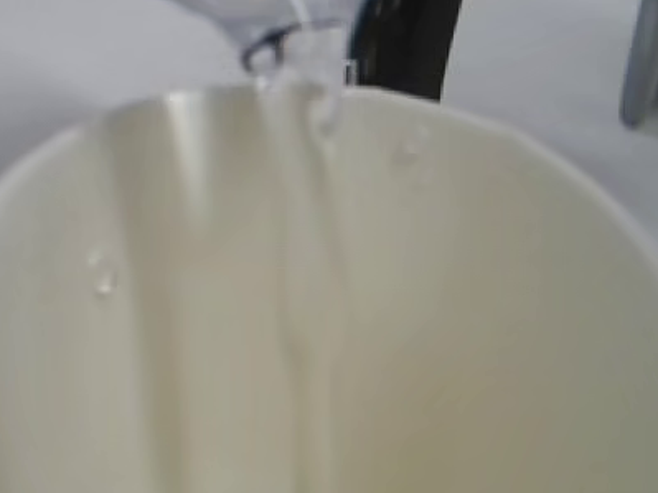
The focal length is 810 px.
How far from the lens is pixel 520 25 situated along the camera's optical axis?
1.265 feet

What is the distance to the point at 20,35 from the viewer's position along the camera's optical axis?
357mm

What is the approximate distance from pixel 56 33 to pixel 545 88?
213 millimetres

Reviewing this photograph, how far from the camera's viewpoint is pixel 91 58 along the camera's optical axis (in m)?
0.34

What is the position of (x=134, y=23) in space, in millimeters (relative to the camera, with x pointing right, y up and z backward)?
(-90, 103, -373)

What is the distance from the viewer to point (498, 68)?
13.85 inches

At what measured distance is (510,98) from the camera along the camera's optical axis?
33.3 cm

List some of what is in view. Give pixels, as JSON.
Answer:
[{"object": "cup", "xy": [523, 434]}]

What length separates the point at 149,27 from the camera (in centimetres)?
37.0

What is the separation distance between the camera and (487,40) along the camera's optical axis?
1.221ft

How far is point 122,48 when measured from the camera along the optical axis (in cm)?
35.3

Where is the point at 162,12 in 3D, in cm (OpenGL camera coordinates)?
(-7.9, 11.1, -38.3)
